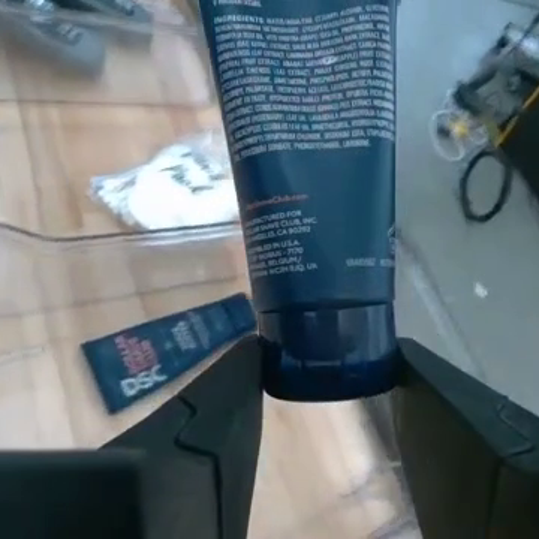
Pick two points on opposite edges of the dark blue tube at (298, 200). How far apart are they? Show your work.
True size ≈ 3.1 cm
Opposite edges: (238, 200), (393, 200)
Apparent size = 393 − 238 = 155 px
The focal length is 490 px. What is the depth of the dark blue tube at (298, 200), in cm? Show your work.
Distance = focal length × true size ÷ apparent size = 490 × 3.1 ÷ 155 = 9.8 cm
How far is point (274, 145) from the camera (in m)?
0.094
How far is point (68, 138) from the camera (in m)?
0.358
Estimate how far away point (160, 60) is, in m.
0.443
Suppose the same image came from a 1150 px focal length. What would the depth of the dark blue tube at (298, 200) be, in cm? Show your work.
Distance = focal length × true size ÷ apparent size = 1150 × 3.1 ÷ 155 = 23.0 cm
